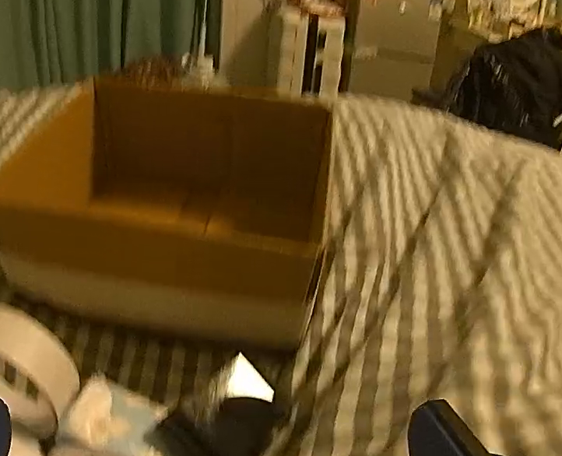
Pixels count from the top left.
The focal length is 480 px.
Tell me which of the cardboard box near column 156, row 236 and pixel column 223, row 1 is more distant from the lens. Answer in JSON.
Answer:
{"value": "pixel column 223, row 1"}
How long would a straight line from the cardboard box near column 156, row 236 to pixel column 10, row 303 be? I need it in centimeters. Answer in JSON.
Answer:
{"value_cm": 16.0}
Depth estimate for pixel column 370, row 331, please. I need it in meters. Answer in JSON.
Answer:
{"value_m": 0.318}
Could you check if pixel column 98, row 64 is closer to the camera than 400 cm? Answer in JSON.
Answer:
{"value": true}
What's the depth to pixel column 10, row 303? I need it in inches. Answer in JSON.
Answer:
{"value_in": 12.6}
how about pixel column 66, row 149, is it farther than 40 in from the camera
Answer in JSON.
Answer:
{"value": false}
